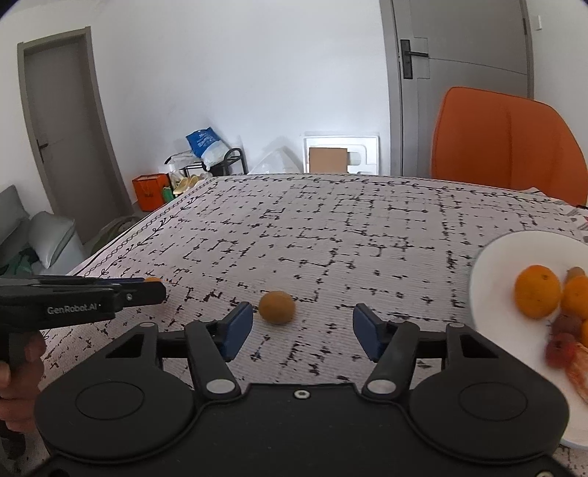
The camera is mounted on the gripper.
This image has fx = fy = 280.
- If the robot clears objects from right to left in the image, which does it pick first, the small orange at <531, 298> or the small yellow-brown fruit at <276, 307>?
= the small orange
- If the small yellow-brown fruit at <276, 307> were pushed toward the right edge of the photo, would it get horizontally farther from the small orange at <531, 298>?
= no
